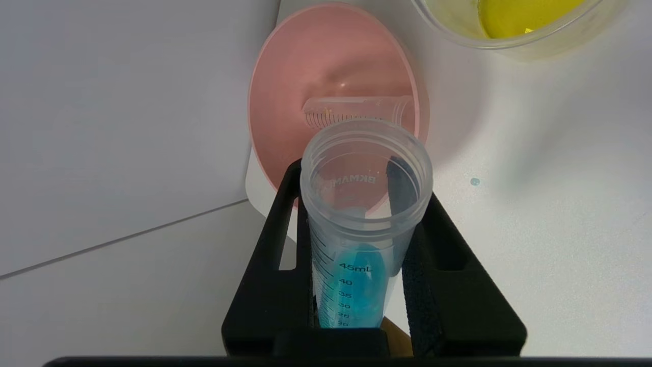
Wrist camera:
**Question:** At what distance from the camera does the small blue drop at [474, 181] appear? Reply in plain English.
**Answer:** The depth is 10.0 inches.

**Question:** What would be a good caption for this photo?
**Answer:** Gripper holding a tube of blue liquid

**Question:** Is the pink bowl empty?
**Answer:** No, a clear tube is inside

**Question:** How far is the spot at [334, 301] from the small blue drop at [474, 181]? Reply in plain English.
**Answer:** Around 7.2 inches, point to point.

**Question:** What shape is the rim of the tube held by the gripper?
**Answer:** The rim of the held tube is round.

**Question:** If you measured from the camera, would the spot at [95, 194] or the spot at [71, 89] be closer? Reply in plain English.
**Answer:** The spot at [71, 89] is the nearer one.

